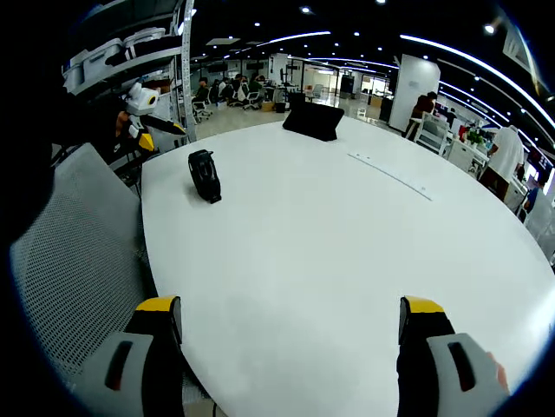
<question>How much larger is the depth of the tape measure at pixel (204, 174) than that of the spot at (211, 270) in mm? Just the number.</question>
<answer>94</answer>
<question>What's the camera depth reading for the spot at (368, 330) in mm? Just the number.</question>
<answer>169</answer>
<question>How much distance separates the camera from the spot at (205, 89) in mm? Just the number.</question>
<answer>3374</answer>
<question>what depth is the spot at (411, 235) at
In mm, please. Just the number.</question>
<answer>286</answer>
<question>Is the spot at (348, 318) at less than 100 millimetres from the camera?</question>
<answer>No</answer>
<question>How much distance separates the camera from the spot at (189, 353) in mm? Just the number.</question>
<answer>141</answer>
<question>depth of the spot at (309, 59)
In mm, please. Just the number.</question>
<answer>4591</answer>
